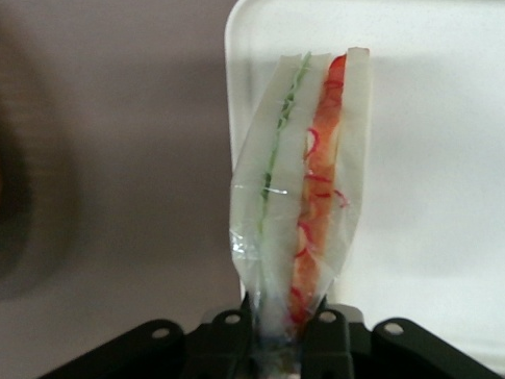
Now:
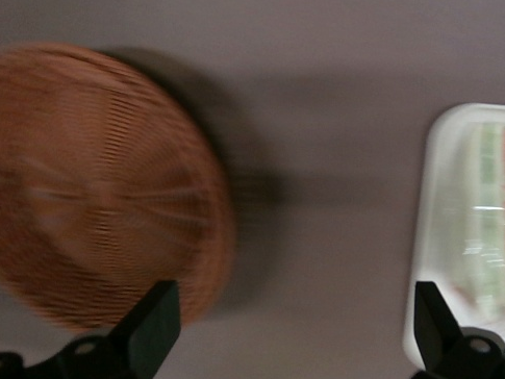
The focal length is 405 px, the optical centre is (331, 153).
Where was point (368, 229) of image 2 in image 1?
[177, 167]
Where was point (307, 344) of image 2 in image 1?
[136, 315]
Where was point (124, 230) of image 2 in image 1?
out of view
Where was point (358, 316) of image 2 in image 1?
[186, 277]
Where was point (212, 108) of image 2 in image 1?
out of view
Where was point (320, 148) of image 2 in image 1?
[100, 61]
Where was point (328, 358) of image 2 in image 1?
hidden
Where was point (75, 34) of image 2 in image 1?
out of view
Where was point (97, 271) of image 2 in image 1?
out of view
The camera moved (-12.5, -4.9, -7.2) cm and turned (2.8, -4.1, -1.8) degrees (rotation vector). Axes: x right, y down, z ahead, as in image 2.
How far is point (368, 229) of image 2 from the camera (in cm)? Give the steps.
Same point in image 1: (177, 167)
Lens distortion: small
With the camera's turn undone = (177, 167) rotated by (-2.8, 4.1, 1.8) degrees = (208, 182)
Shift in x = 208 − 368 = -160 px
Pixels from centre = 208 − 331 = -123 px
Depth = (focal length × move right − pixels from centre × move ahead) ÷ shift = (405 × (-12.5) − (-123) × (-7.2)) ÷ (-160) = (-5062.5 − 885.6) ÷ (-160) = -5948.1 ÷ (-160) = 37.2 cm
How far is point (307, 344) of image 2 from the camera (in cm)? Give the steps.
Same point in image 1: (136, 315)
Lens distortion: small
With the camera's turn undone = (136, 315) rotated by (-2.8, 4.1, 1.8) degrees = (162, 327)
Shift in x = 162 − 307 = -145 px
Pixels from centre = 162 − 331 = -169 px
Depth = (focal length × move right − pixels from centre × move ahead) ÷ shift = (405 × (-12.5) − (-169) × (-7.2)) ÷ (-145) = (-5062.5 − 1216.8) ÷ (-145) = -6279.3 ÷ (-145) = 43.3 cm
